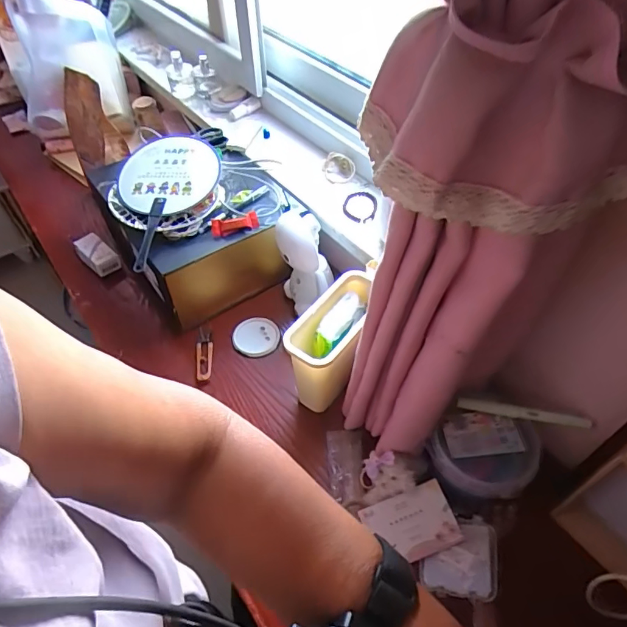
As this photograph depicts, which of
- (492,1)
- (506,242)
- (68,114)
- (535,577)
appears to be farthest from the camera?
(68,114)

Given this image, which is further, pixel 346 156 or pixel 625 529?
pixel 346 156

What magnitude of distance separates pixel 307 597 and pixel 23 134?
3.861ft

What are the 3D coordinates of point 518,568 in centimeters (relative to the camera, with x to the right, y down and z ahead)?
(21.6, 26.8, 49.3)

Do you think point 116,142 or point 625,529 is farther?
point 116,142

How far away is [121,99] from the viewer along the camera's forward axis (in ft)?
3.365

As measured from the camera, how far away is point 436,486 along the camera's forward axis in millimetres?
525

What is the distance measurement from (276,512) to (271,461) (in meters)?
0.029

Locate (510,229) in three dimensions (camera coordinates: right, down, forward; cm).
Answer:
(12.1, -5.2, 28.9)

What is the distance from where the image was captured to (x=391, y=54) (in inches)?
10.98

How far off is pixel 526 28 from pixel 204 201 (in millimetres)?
554

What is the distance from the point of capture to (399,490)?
0.521 metres

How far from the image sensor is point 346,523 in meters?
0.294

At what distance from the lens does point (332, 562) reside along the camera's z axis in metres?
0.273

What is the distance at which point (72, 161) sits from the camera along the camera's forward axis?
99.4 cm

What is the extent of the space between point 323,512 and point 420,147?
8.86 inches

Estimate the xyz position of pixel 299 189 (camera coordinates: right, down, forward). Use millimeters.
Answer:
(-24, -212, 801)

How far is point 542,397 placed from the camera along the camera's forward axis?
1.665 feet

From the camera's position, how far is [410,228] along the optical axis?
13.89 inches

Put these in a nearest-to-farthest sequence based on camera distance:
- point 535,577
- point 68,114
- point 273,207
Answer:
point 535,577 → point 273,207 → point 68,114

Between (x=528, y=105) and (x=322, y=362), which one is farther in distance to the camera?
(x=322, y=362)

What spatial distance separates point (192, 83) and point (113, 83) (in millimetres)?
183

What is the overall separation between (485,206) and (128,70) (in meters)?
1.121
